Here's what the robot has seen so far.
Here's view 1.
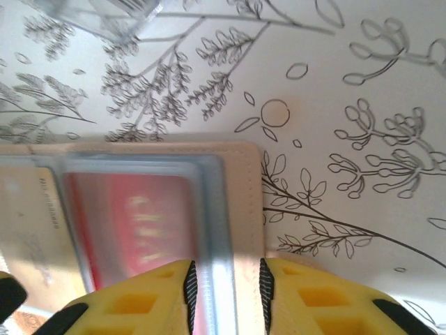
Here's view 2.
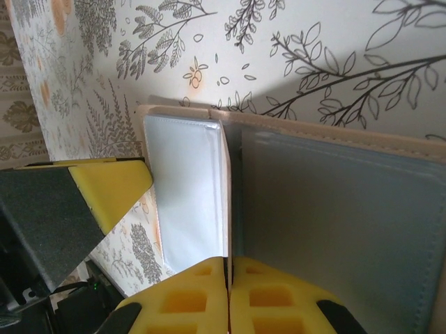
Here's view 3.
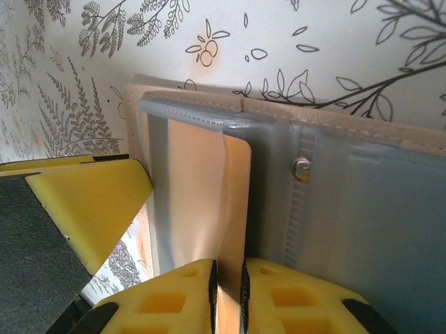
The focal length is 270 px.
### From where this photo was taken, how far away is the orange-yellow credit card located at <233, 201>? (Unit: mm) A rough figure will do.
Roughly 81 mm from the viewpoint.

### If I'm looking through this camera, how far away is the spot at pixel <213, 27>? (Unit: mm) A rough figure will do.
The spot at pixel <213, 27> sits about 82 mm away.

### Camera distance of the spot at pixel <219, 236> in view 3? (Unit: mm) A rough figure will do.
Roughly 89 mm from the viewpoint.

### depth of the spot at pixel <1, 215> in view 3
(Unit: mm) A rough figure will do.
74 mm, roughly.

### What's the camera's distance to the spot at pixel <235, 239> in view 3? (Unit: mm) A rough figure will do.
Maybe 84 mm.

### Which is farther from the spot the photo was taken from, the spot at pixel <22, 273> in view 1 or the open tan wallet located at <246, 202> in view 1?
The spot at pixel <22, 273> in view 1 is further away.

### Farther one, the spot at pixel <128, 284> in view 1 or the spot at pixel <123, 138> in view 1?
The spot at pixel <123, 138> in view 1, by depth.

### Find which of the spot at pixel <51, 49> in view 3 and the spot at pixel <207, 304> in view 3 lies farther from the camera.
The spot at pixel <51, 49> in view 3 is further away.

